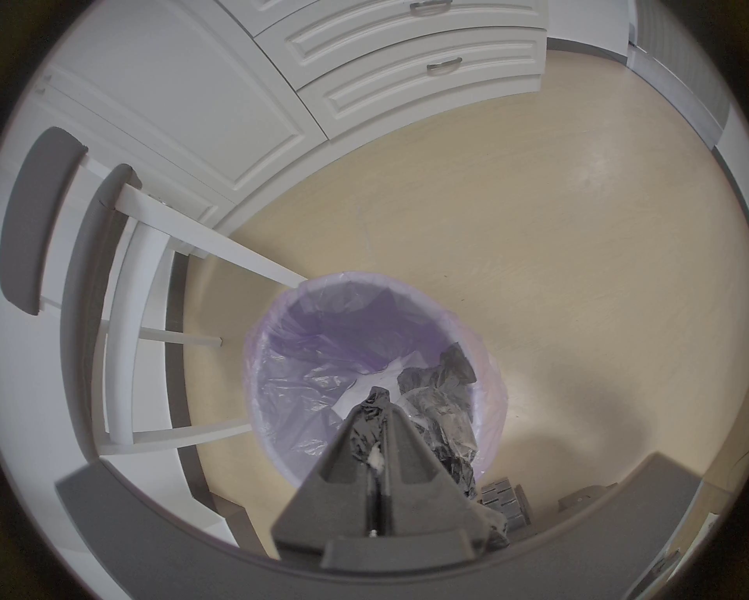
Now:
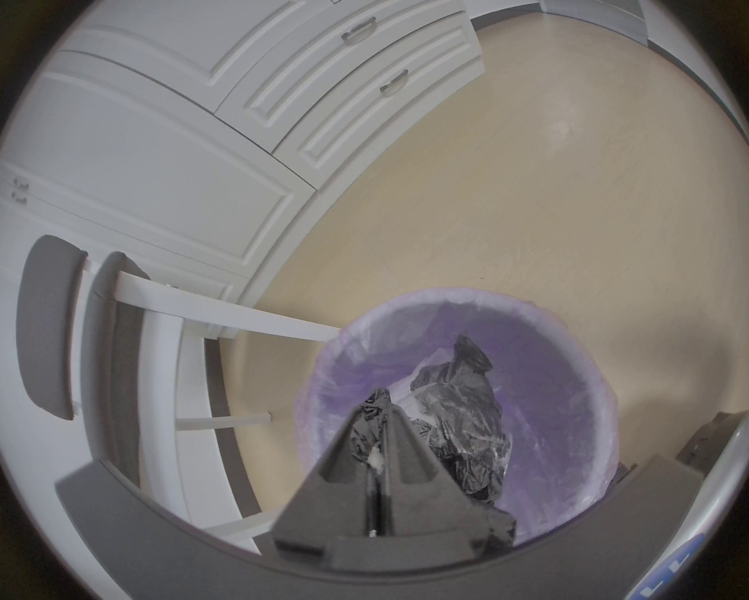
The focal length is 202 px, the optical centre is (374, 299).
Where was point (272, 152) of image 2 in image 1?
[297, 90]
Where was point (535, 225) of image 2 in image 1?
[511, 251]
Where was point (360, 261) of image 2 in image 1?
[345, 223]
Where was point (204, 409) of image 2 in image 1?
[160, 321]
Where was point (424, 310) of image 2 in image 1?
[370, 288]
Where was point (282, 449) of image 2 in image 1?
[224, 375]
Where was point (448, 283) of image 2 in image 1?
[414, 270]
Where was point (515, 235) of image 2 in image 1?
[490, 252]
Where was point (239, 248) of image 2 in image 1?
[235, 172]
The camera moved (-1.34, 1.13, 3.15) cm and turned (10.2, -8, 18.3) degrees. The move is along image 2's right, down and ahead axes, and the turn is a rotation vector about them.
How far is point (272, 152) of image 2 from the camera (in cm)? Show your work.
Match in image 1: (297, 90)
Lens distortion: too large to triangulate
Depth by eye ≈ 42.5 cm
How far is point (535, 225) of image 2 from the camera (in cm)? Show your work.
Match in image 1: (511, 251)
Lens distortion: too large to triangulate
Depth by eye ≈ 30.2 cm
